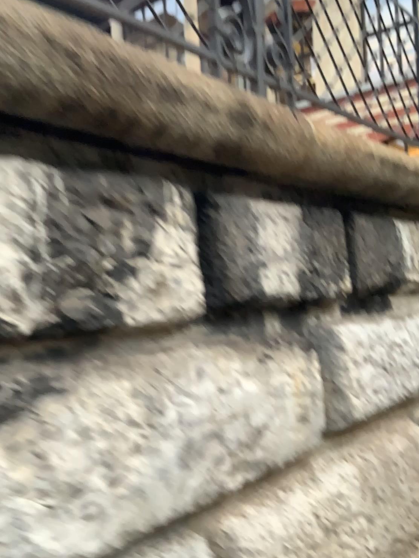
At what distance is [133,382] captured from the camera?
4.24 feet

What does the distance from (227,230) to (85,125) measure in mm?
548

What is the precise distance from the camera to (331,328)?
206 cm

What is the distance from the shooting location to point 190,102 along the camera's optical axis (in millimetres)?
1353

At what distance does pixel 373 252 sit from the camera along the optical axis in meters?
2.39

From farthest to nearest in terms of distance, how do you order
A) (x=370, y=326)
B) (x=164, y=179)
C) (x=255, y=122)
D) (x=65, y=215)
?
(x=370, y=326) > (x=255, y=122) > (x=164, y=179) > (x=65, y=215)

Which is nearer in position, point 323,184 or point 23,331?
point 23,331

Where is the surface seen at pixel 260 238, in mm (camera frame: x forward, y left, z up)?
(1754, -148, 117)

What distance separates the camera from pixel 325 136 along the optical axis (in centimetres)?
187

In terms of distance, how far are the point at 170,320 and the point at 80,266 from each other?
33 cm

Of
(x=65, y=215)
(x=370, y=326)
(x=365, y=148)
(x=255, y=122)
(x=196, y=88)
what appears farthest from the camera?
(x=370, y=326)

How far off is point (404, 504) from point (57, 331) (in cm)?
164

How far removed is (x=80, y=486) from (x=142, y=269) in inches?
18.5

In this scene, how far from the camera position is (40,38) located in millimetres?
1006

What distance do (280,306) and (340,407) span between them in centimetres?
42

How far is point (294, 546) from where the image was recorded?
1.62 meters

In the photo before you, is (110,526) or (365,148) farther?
(365,148)

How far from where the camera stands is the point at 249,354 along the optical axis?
166 centimetres

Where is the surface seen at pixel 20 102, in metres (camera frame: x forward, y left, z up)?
(1.06, 0.34, 0.31)

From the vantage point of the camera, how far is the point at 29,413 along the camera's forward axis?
42.8 inches

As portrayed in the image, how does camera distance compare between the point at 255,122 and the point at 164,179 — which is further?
the point at 255,122

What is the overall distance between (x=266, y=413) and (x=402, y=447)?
87cm

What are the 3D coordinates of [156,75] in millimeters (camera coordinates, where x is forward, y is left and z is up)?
(1243, 110, 422)
